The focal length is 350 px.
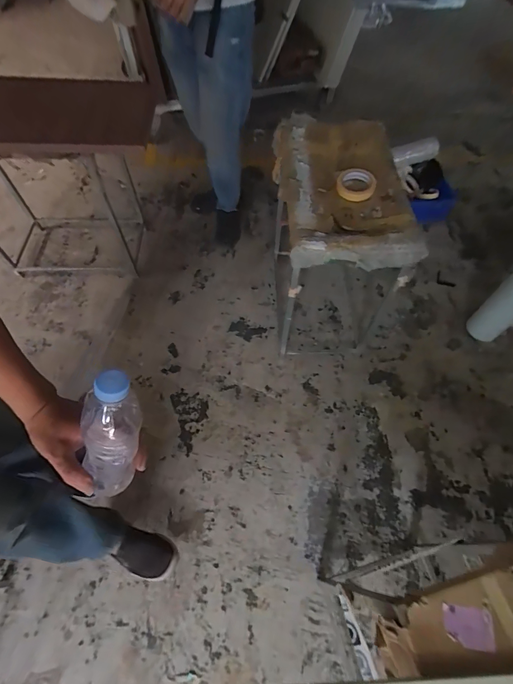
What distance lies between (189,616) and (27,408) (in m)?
0.787

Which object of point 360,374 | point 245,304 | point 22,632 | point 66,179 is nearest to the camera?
point 22,632

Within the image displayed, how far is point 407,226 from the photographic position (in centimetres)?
80.0

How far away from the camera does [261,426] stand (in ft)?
3.813

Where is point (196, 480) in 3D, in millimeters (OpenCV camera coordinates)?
(-182, 419, 1083)

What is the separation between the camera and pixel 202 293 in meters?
1.395

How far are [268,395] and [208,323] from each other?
0.359m

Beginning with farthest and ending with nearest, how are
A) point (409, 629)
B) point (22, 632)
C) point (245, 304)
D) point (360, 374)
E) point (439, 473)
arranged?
point (245, 304), point (360, 374), point (439, 473), point (22, 632), point (409, 629)

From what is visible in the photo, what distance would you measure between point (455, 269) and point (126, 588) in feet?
5.210

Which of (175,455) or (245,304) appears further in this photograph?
(245,304)

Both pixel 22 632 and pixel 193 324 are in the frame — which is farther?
pixel 193 324

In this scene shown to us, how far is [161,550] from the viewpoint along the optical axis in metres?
0.906

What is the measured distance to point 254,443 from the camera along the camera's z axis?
44.89 inches

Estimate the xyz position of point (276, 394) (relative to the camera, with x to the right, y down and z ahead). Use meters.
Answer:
(0.069, 0.180, 1.210)

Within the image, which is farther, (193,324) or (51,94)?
(193,324)

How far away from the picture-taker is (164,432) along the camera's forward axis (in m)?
1.146

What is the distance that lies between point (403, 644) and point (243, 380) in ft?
2.820

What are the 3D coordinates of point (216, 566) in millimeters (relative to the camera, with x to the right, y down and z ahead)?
(-108, 609, 975)

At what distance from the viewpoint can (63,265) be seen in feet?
4.699

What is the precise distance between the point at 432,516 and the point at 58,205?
1.996 metres

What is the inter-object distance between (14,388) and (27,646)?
33.45 inches

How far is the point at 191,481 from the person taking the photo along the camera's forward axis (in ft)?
3.545

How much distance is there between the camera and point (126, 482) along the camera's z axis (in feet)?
1.515
